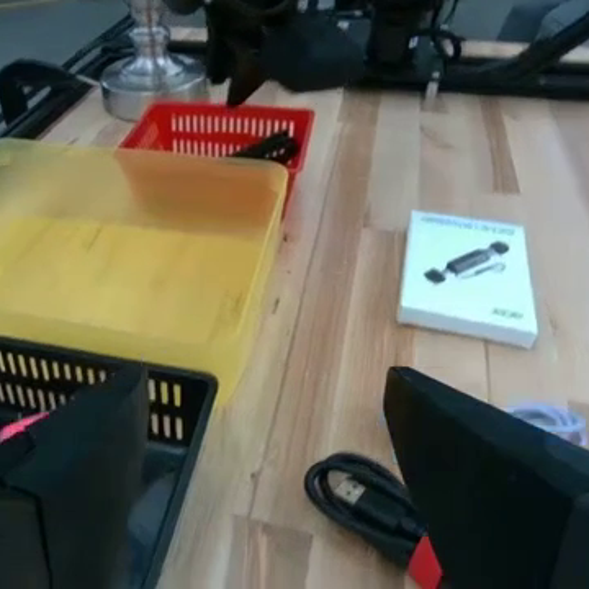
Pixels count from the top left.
Scanning the photo from its left edge to its right, does the centre come before or after the yellow bin at [97, 251]?

after

If this photo were printed and then turned round through a half circle, which side would the yellow bin at [97, 251] be on, left or right?

right

